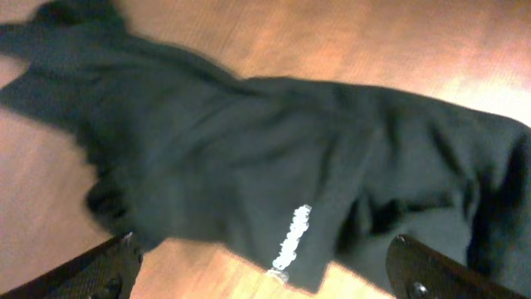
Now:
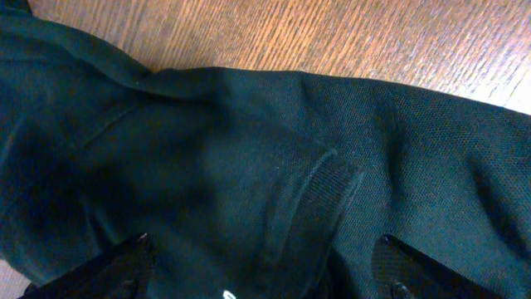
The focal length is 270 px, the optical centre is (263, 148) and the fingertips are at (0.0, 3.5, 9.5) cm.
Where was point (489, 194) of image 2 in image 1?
[439, 139]
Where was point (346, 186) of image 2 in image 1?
[370, 137]
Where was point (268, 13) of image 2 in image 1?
[313, 49]
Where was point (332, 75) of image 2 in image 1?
[353, 84]
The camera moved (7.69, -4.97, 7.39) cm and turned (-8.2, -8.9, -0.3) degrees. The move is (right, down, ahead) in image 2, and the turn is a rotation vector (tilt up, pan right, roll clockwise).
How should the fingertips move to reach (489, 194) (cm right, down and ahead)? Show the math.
In image 1: (439, 139)
Lens distortion: small
Without the rotation = (439, 139) rotated by (8.2, 8.9, 0.3) degrees = (510, 97)
Shift in y = 97 − 194 = -97 px
Pixels from centre = 97 − 148 = -51 px
Depth = (focal length × move down − pixels from centre × move ahead) / shift = (270 × (-4.97) − (-51) × 7.39) / (-97) = (-1341.9 − (-376.89)) / (-97) = -965.01 / (-97) = 9.9 cm
Right of the camera = (x − centre x) × depth / focal length = (489 − 263) × 9.9 / 270 = 8.3 cm
Down from the camera = (y − centre y) × depth / focal length = (194 − 148) × 9.9 / 270 = 1.7 cm
Offset = (right, down, depth) − fingertips = (8.3, 1.7, 9.9) − (0.0, 3.5, 9.5) = (8.3, -1.8, 0.4) cm
Between the fingers? no
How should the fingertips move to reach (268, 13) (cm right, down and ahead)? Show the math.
In image 1: (313, 49)
Lens distortion: small
Without the rotation = (313, 49) rotated by (8.2, 8.9, 0.3) degrees = (364, -3)
Shift in x = 364 − 268 = 96 px
Pixels from centre = 364 − 263 = 101 px
Depth = (focal length × move right − pixels from centre × move ahead) / shift = (270 × 7.69 − 101 × 7.39) / 96 = (2076.3 − 746.39) / 96 = 1329.91 / 96 = 13.9 cm
Right of the camera = (x − centre x) × depth / focal length = (268 − 263) × 13.9 / 270 = 0.3 cm
Down from the camera = (y − centre y) × depth / focal length = (13 − 148) × 13.9 / 270 = -7.0 cm
Offset = (right, down, depth) − fingertips = (0.3, -7.0, 13.9) − (0.0, 3.5, 9.5) = (0.3, -10.5, 4.4) cm
Between the fingers? no
